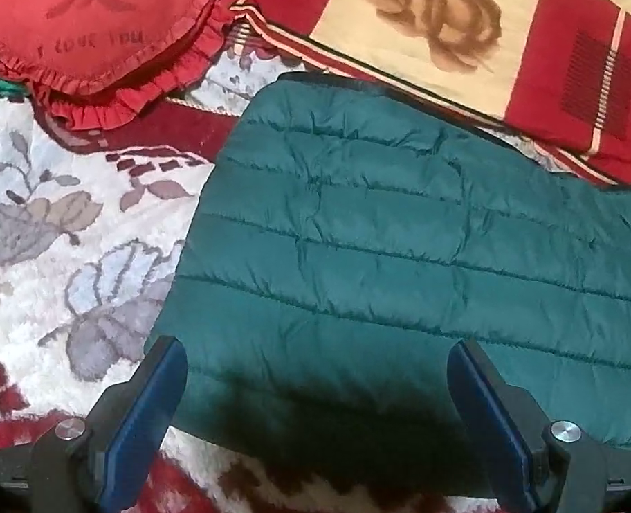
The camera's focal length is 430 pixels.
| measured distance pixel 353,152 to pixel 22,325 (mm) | 269 |
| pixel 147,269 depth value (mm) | 307 |
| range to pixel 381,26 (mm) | 497 |
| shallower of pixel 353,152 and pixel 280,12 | pixel 353,152 |
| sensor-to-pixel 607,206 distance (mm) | 281 |
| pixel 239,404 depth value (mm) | 185 |
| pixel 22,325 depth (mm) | 262 |
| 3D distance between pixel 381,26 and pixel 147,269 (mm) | 422 |
